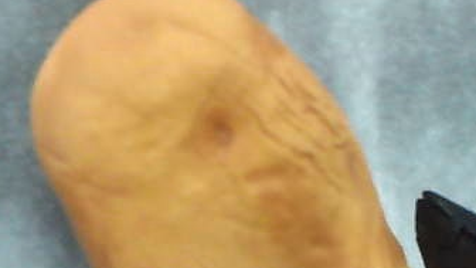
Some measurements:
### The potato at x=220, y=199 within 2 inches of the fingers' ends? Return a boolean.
True

